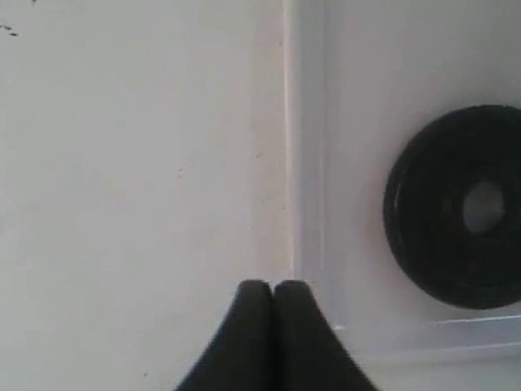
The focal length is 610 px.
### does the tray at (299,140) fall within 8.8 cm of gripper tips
No

